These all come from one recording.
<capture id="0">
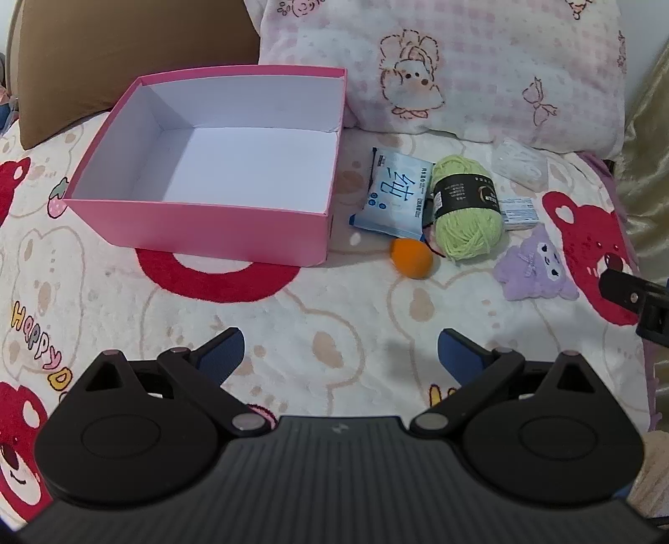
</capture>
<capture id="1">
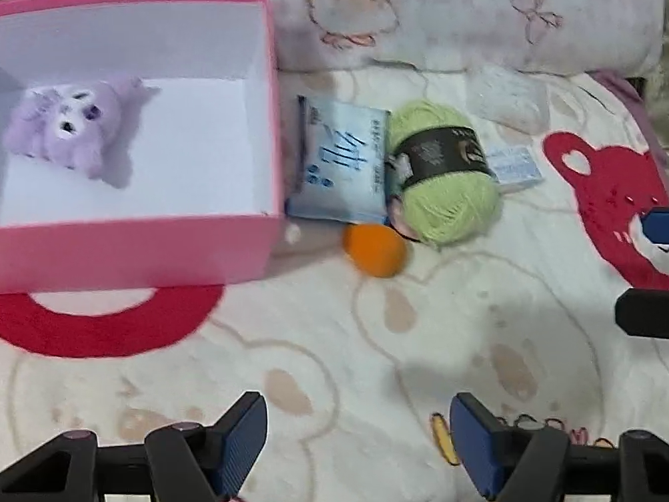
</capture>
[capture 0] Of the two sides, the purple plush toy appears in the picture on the right.
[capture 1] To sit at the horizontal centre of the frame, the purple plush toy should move right.
